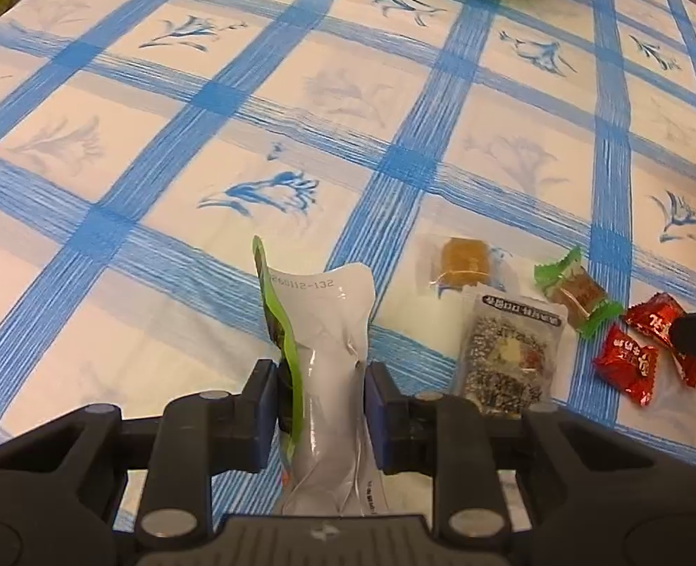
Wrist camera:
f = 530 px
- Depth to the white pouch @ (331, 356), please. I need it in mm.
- 150 millimetres
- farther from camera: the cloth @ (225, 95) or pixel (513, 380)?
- the cloth @ (225, 95)
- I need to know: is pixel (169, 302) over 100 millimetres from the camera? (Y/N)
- Y
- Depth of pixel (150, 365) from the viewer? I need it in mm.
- 198 millimetres
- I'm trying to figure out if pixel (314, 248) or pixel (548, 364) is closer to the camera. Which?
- pixel (548, 364)
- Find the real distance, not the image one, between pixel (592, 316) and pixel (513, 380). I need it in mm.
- 63 millimetres
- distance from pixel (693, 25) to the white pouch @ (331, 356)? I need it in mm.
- 631 millimetres
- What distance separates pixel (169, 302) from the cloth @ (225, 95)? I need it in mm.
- 139 millimetres
